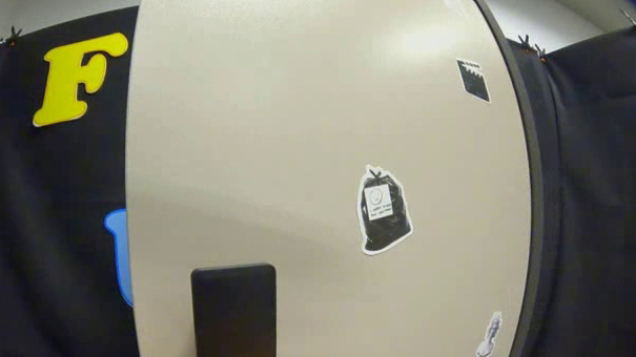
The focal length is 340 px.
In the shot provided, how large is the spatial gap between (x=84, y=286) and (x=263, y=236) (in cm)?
69.6

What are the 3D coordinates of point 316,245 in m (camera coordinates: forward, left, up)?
(0.141, 0.000, -0.031)

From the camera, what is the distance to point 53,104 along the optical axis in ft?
2.200

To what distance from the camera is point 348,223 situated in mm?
148

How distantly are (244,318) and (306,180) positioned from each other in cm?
6.9

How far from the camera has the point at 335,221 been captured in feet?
0.479

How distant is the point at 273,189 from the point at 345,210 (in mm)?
33

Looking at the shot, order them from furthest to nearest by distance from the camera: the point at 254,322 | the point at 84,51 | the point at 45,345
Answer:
1. the point at 84,51
2. the point at 45,345
3. the point at 254,322

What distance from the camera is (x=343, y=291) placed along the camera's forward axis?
0.142 m

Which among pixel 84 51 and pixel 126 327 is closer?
pixel 126 327

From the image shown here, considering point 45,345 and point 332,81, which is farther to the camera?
point 45,345

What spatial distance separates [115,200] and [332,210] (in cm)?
66.6

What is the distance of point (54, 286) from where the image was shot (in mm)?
568

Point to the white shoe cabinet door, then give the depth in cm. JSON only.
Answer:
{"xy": [300, 128], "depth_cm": 14.7}

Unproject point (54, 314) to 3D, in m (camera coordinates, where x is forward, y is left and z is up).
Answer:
(0.549, 0.591, -0.324)

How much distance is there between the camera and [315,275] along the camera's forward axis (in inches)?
5.44

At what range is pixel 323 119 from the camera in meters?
0.152

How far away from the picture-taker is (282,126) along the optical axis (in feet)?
0.474
